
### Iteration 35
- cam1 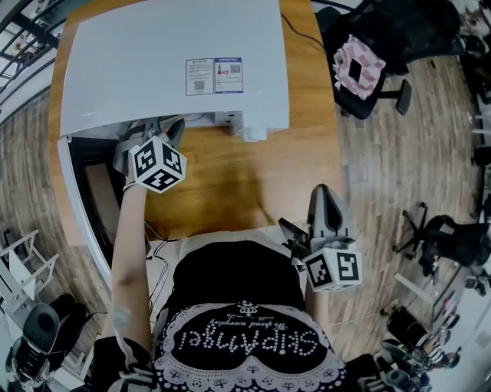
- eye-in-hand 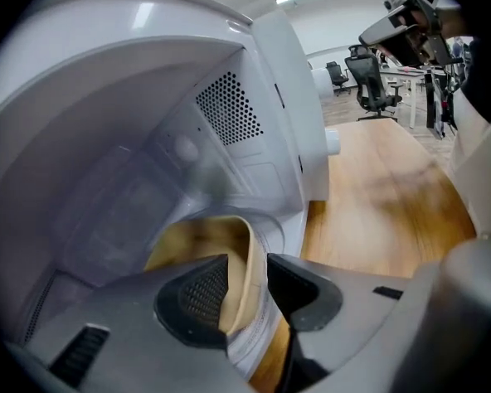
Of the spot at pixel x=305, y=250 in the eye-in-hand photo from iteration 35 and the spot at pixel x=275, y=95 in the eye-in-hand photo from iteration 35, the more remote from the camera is the spot at pixel x=305, y=250 in the eye-in-hand photo from iteration 35.

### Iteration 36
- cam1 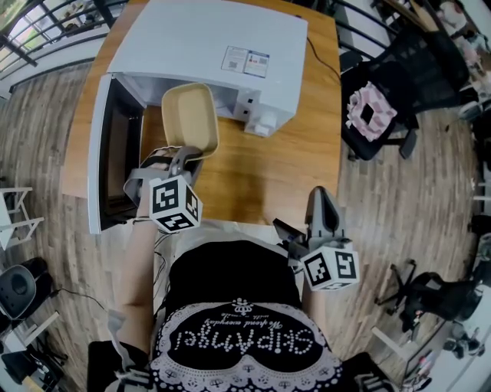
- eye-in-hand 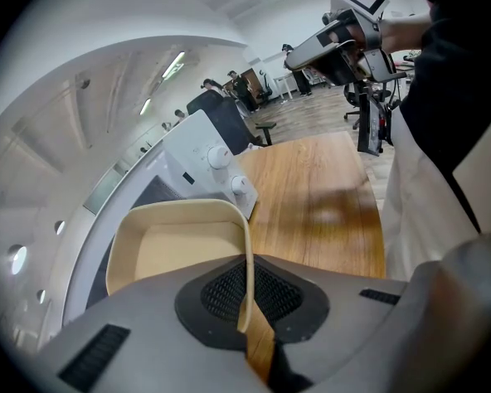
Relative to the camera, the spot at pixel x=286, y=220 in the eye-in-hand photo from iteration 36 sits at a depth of twenty-seven centimetres.
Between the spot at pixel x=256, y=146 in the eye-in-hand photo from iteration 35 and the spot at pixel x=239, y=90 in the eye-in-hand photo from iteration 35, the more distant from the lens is the spot at pixel x=256, y=146 in the eye-in-hand photo from iteration 35.
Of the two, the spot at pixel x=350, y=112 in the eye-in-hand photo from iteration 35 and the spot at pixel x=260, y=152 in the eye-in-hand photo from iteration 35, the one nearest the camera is the spot at pixel x=260, y=152 in the eye-in-hand photo from iteration 35.
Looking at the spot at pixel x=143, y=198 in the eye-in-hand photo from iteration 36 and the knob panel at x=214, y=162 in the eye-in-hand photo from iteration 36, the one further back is the knob panel at x=214, y=162 in the eye-in-hand photo from iteration 36.
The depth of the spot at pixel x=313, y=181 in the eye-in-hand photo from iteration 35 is seventeen centimetres.
